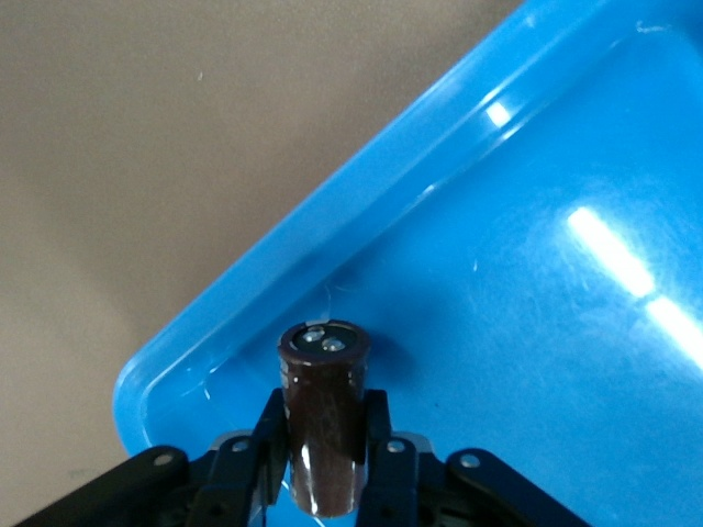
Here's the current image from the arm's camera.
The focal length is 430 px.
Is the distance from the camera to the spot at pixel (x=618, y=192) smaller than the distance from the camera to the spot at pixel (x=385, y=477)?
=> no
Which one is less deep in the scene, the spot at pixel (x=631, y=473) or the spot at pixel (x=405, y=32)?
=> spot at pixel (x=405, y=32)
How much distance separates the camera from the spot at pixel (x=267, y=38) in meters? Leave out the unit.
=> 0.147
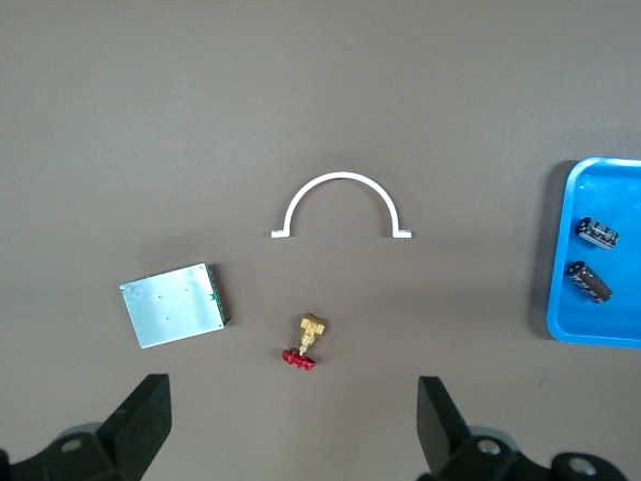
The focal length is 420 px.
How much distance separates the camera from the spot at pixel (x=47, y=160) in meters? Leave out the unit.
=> 0.616
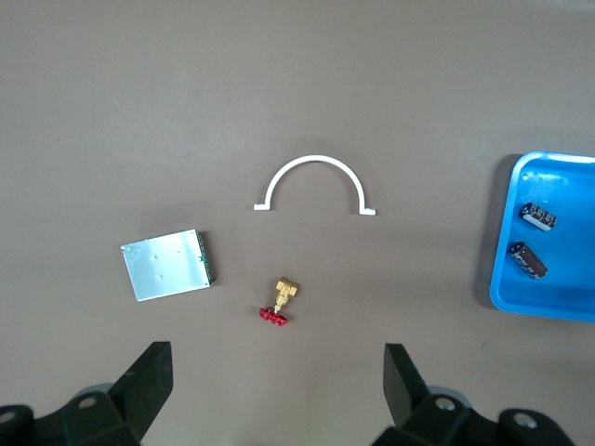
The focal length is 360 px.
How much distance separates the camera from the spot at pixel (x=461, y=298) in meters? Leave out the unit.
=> 0.622
